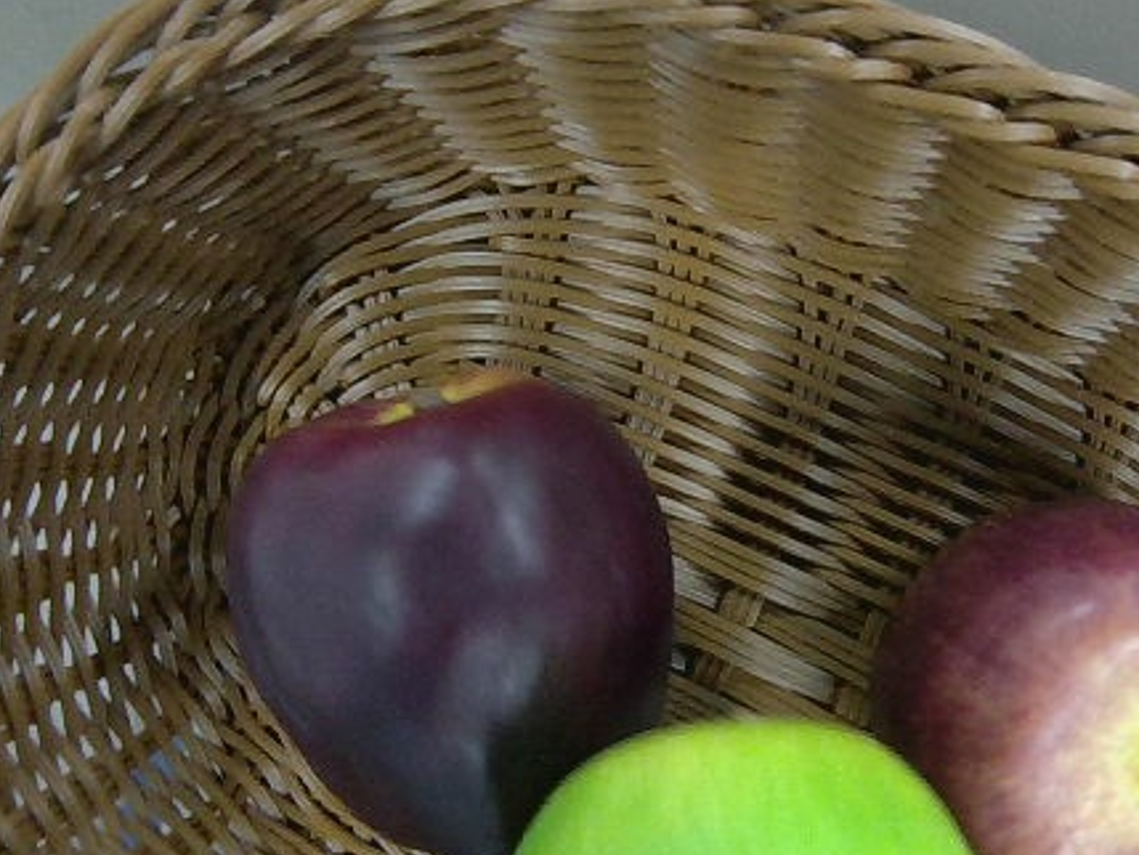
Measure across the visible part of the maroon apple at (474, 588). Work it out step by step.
Physical span ~ 7.3 cm
Edges: (283, 722), (644, 470)
Apparent span = sqrt((644 - 283)**2 + (722 - 470)**2) = 440 px
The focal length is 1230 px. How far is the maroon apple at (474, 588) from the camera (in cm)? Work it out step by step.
Distance from the camera = focal length * physical span / apparent span = 1230 * 7.3 / 440 = 20.4 cm
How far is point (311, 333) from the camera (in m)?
0.261
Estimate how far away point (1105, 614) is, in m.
0.208
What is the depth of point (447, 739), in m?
0.193
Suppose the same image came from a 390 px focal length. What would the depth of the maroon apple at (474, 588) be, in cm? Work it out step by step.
Distance from the camera = focal length * physical span / apparent span = 390 * 7.3 / 440 = 6.5 cm
